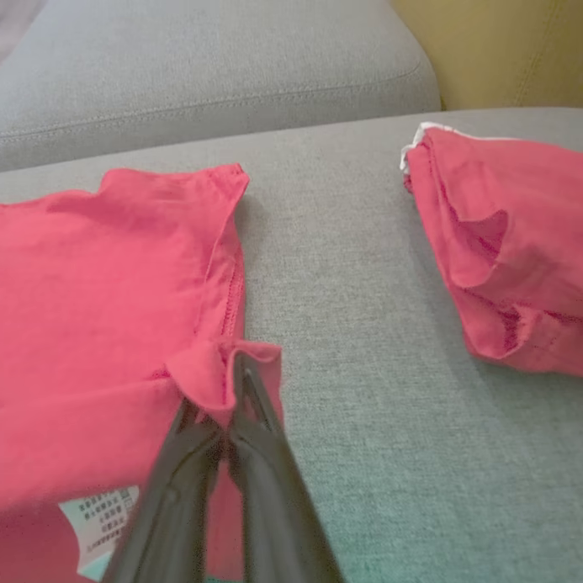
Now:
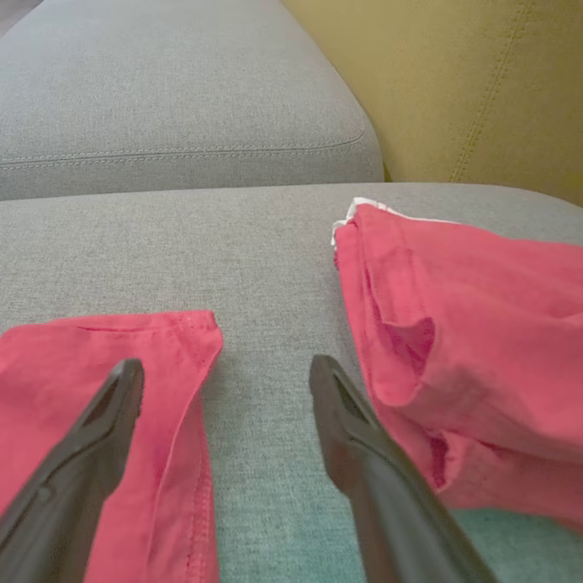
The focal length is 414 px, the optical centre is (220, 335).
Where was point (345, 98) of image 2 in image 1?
[398, 30]
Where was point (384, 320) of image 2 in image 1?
[461, 218]
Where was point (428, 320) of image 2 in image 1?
[501, 211]
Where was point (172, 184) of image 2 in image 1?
[229, 132]
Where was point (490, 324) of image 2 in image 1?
[556, 217]
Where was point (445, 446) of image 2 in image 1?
[516, 317]
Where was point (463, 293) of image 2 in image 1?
[531, 193]
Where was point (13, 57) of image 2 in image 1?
[65, 22]
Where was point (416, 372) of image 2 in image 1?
[490, 260]
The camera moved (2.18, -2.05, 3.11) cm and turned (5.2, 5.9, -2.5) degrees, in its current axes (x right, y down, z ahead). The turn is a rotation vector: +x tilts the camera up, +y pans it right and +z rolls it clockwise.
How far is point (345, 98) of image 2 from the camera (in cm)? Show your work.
Same point in image 1: (398, 30)
Lens distortion: too large to triangulate
Depth ~ 47.4 cm
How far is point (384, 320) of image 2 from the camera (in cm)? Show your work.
Same point in image 1: (461, 218)
Lens distortion: small
Without the rotation = (461, 218) rotated by (-5.2, -5.9, 2.5) degrees = (407, 271)
Disparity in y = 271 - 320 = -49 px
Pixels from centre = 271 - 335 = -64 px
Depth = (focal length * move down - pixels from centre * move ahead) / disparity = (414 * (-2.05) - (-64) * 3.11) / (-49) = (-848.7 - (-199.04)) / (-49) = -649.66 / (-49) = 13.3 cm
